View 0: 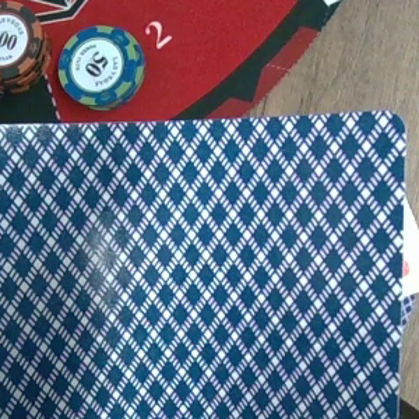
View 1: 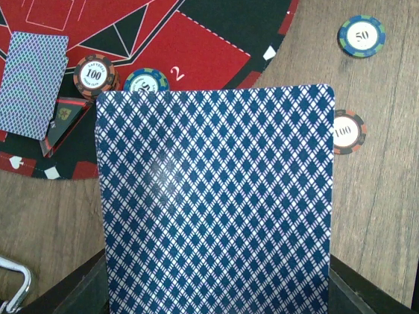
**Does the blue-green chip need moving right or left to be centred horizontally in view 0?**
right

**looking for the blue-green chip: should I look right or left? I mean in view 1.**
right

